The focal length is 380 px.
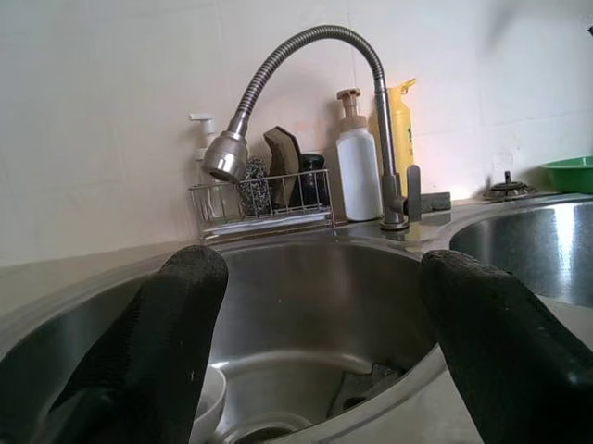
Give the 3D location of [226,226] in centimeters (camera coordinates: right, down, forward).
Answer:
(-10.2, 0.6, 52.4)

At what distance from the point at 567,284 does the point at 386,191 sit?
255mm

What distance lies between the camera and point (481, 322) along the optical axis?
0.072m

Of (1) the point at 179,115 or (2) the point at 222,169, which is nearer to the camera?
(2) the point at 222,169

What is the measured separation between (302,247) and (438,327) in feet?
1.326

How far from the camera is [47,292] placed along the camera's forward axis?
41.6 cm

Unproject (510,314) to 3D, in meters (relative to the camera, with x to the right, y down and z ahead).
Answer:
(0.037, 0.016, 0.066)

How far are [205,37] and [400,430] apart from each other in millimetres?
558

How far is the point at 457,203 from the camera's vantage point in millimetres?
581

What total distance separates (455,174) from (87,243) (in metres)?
0.587

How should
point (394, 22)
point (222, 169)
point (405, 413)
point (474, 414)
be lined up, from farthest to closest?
point (394, 22), point (222, 169), point (405, 413), point (474, 414)

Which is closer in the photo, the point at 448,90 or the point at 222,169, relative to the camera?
the point at 222,169

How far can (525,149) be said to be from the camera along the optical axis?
0.587 metres

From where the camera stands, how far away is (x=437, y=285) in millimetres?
91

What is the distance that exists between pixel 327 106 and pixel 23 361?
0.468 meters

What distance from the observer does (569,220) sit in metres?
0.485

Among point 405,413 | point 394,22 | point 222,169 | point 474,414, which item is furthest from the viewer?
point 394,22

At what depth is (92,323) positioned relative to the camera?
38.4 cm

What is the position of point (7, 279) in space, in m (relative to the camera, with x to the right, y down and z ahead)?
(-0.391, 0.078, 0.502)

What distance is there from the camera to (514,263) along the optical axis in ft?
1.560

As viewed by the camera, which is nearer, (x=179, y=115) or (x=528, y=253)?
(x=528, y=253)

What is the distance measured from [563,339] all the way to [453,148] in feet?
1.881

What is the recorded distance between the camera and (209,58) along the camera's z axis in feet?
1.800
